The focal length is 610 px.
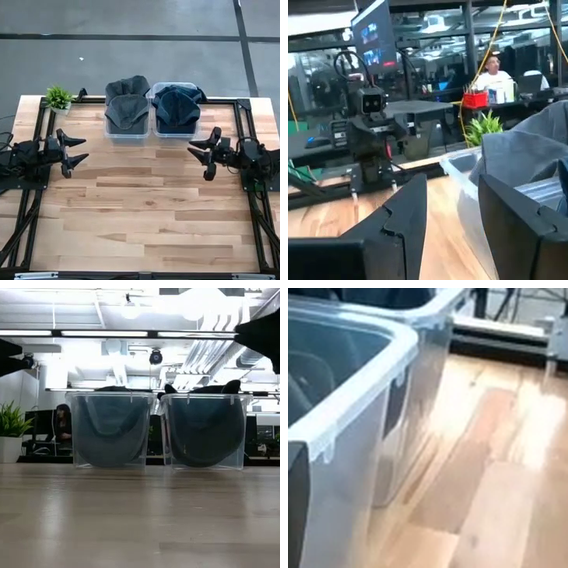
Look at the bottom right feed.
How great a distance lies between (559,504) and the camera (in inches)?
18.86

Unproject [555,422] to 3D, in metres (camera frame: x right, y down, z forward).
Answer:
(0.129, -0.007, 0.621)

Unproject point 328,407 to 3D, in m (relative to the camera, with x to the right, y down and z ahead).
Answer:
(-0.039, -0.008, 0.235)

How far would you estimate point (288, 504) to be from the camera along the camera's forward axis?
9.3 cm

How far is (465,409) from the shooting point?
0.632 meters

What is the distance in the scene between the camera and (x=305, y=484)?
0.103 metres

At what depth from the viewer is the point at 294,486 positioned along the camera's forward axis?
0.096 m

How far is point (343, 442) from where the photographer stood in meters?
0.277

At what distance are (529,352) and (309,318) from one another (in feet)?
1.533

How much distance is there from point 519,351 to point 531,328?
0.105 meters

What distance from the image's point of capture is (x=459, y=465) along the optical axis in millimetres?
521

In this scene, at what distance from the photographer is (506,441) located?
1.872 ft

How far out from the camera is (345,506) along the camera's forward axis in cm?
31.1

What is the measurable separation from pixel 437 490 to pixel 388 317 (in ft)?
0.549

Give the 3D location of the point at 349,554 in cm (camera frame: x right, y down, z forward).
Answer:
(-4.5, 7.0, 35.1)
